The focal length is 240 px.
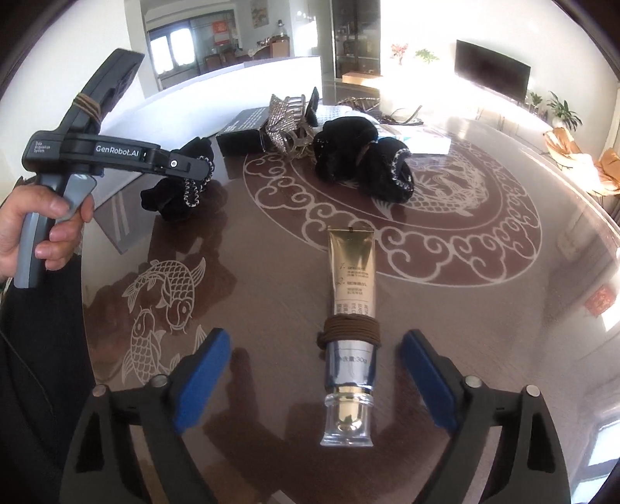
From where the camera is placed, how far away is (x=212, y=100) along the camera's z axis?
0.260 m

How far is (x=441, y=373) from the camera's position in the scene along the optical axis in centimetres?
7.4

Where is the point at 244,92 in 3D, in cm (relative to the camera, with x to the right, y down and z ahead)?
(-10.7, -26.7, 28.3)

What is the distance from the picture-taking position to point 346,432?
0.241 feet

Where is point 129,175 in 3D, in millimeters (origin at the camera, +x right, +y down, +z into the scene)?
(-278, -136, 261)

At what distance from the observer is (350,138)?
0.177 meters

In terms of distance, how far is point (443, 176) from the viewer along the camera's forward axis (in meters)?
0.211

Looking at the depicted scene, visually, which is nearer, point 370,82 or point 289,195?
point 289,195

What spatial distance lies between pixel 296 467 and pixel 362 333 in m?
0.073

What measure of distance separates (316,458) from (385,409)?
1.60 inches

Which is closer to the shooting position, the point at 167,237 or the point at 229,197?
the point at 167,237

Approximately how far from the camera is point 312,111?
195 millimetres

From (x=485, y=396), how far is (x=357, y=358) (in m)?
0.052

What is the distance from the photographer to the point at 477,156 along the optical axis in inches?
9.73

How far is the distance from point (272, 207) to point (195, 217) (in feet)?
0.238

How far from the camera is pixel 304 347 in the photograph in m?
0.120

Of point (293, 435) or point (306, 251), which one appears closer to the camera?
point (293, 435)
